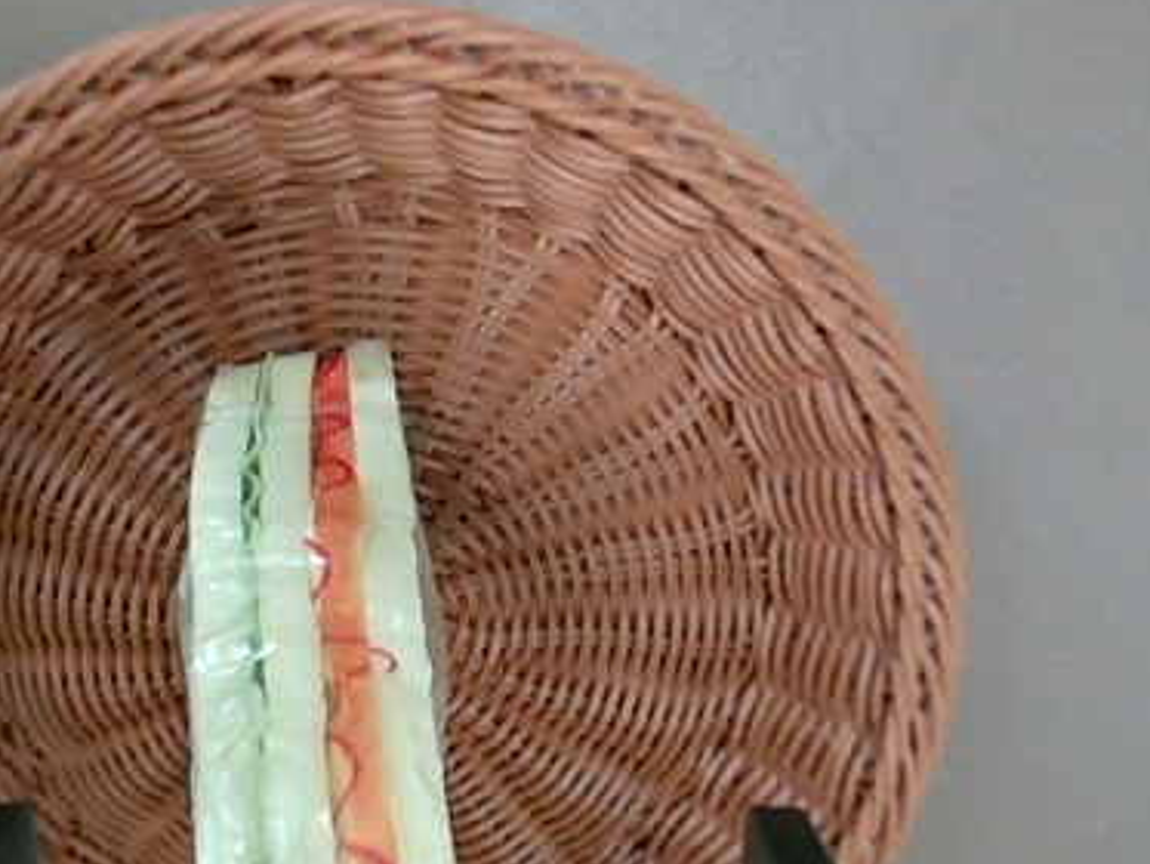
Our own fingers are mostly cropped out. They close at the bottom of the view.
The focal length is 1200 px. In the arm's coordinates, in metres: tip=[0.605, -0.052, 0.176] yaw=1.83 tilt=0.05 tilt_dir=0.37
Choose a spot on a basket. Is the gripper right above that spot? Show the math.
Basket: at (729, 489)
Going straight down, the gripper lands at: (428, 579)
Error right in the image ≈ 0.079 m
Error up in the image ≈ 0.005 m
Image right, in the arm's axes = (cos(yaw), sin(yaw)) = (cos(1.83), sin(1.83)) = (-0.256, 0.967)
Image up, in the arm's axes = (-sin(yaw), cos(yaw)) = (-0.967, -0.256)
Move = error right × image right + error up × image up = 0.079 × (-0.256, 0.967) + 0.005 × (-0.967, -0.256) = (-0.025, 0.075) m
Target = tip + move = (0.605, -0.052) + (-0.025, 0.075) = (0.580, 0.023) m
Distance to move = √((-0.025)² + 0.075²) = 0.079 m
Lined up (within 0.02 m)? 0.079 ≥ 0.02, so no
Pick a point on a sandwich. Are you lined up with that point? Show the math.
Sandwich: at (316, 705)
Going straight down, the gripper lands at: (428, 579)
Error right in the image ≈ -0.022 m
Error up in the image ≈ -0.017 m
Image right, in the arm's axes = (cos(yaw), sin(yaw)) = (cos(1.83), sin(1.83)) = (-0.256, 0.967)
Image up, in the arm's axes = (-sin(yaw), cos(yaw)) = (-0.967, -0.256)
Move = error right × image right + error up × image up = -0.022 × (-0.256, 0.967) + (-0.017) × (-0.967, -0.256) = (0.022, -0.017) m
Target = tip + move = (0.605, -0.052) + (0.022, -0.017) = (0.627, -0.069) m
Distance to move = √(0.022² + (-0.017)²) = 0.028 m
Lined up (within 0.02 m)? 0.028 ≥ 0.02, so no
